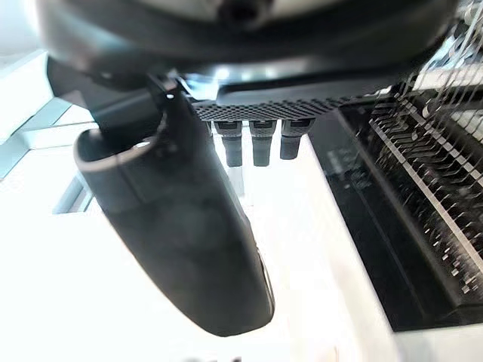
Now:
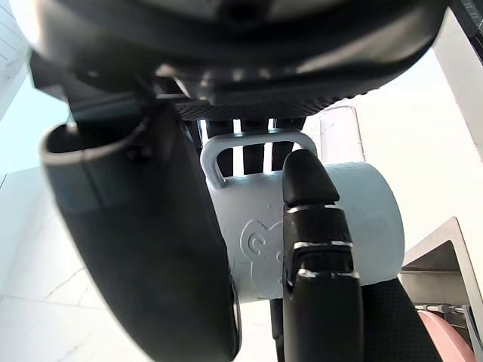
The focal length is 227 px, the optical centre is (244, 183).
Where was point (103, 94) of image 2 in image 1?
moved
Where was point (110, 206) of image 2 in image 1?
on the gripper
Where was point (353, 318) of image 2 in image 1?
moved
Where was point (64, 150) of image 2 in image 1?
on the gripper
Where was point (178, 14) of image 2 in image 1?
on the gripper
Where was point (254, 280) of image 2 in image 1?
out of view
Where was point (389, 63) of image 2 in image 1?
on the gripper
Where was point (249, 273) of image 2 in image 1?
out of view
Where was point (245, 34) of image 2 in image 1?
on the gripper
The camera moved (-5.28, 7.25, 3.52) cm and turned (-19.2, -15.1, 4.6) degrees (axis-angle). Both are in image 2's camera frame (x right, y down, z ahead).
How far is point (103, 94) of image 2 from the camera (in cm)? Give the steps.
In image 1: it moved, so can't triangulate
Depth by eye: about 5.0 cm
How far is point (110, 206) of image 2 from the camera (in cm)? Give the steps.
In image 1: it moves with the camera, so can't triangulate
Depth by eye: about 5.0 cm
